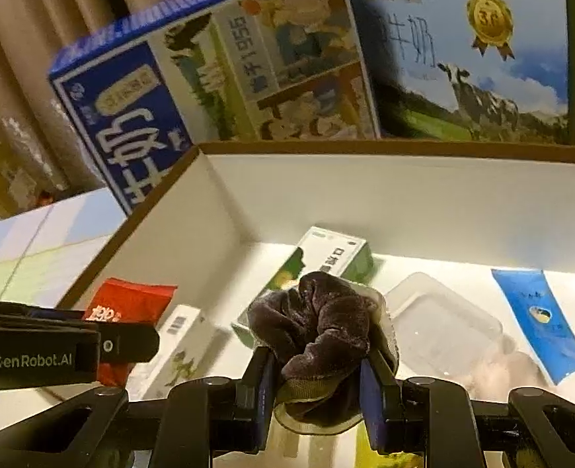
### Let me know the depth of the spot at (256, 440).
3.8 in

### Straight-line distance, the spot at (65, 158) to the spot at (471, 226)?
67.4 in

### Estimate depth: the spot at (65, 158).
68.1 in

